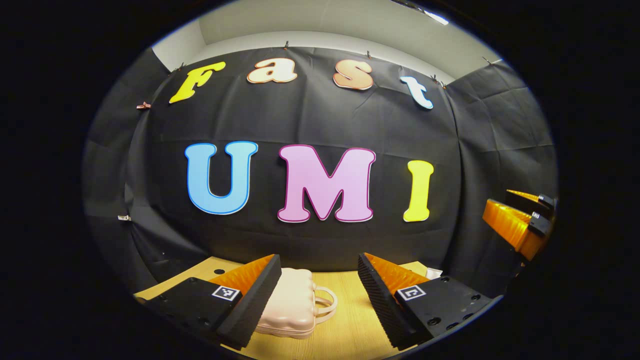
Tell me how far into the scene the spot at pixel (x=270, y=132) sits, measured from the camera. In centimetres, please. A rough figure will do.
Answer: 56 centimeters
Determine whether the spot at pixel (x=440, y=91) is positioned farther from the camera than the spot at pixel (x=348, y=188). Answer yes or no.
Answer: yes
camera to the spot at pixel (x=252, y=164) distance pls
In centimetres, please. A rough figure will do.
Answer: 55 centimeters
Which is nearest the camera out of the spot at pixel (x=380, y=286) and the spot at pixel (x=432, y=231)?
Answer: the spot at pixel (x=380, y=286)
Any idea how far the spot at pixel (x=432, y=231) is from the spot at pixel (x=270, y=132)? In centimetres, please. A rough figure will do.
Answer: 92 centimeters
